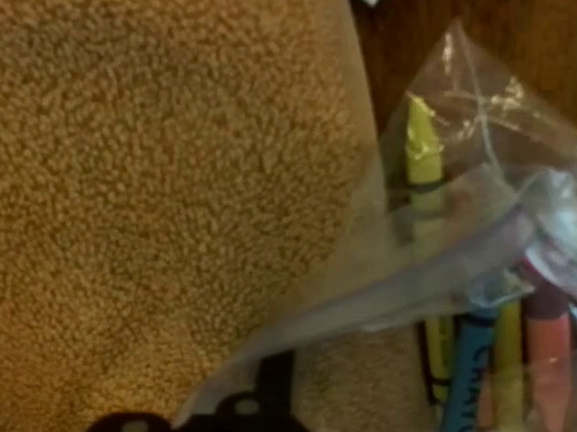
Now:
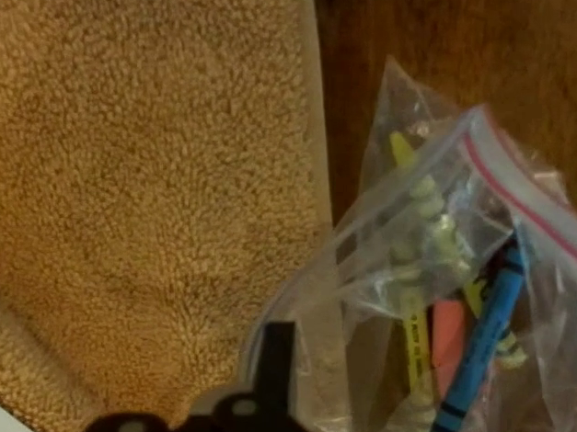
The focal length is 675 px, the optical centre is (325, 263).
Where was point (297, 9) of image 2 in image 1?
[334, 29]
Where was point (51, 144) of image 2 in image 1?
[41, 243]
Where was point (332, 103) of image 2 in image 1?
[386, 140]
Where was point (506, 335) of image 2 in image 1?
out of view
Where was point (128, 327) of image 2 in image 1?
out of view
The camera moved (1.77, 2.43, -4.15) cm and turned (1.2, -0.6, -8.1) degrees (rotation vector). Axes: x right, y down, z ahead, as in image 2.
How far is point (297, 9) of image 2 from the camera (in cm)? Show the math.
In image 1: (334, 29)
Lens distortion: small
With the camera's turn undone = (334, 29) rotated by (-1.2, 0.6, 8.1) degrees = (373, 49)
Shift in x = 373 - 297 = 76 px
Pixels from centre = 373 - 325 = 48 px
Depth = (focal length * move right - pixels from centre * move ahead) / shift = (675 * 1.77 - 48 * (-4.15)) / 76 = (1194.75 - (-199.2)) / 76 = 1393.95 / 76 = 18.3 cm
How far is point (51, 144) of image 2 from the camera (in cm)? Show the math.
In image 1: (41, 243)
Lens distortion: small
With the camera's turn undone = (41, 243) rotated by (-1.2, 0.6, 8.1) degrees = (54, 218)
Shift in y = 218 - 144 = 74 px
Pixels from centre = 218 - 263 = -45 px
Depth = (focal length * move down - pixels from centre * move ahead) / shift = (675 * 2.43 - (-45) * (-4.15)) / 74 = (1640.25 - 186.75) / 74 = 1453.5 / 74 = 19.6 cm
